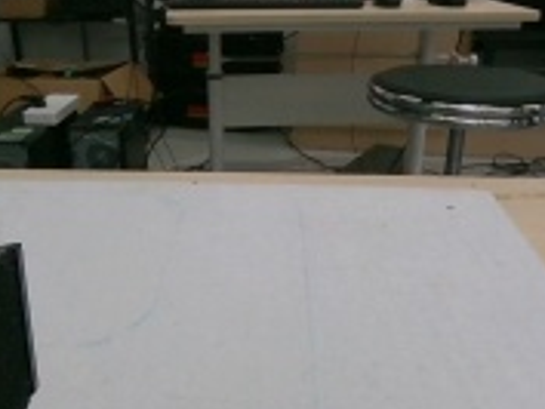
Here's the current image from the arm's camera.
Q: Is the gap between the camera and the point at (x=340, y=170) smaller than 20 ft?
A: Yep.
Q: Can you tell me whether the point at (x=84, y=336) or the point at (x=16, y=312) is closer to the camera?
A: point at (x=16, y=312)
Q: I'd like to know which is nearer the camera: the point at (x=72, y=35) or the point at (x=287, y=13).
A: point at (x=287, y=13)
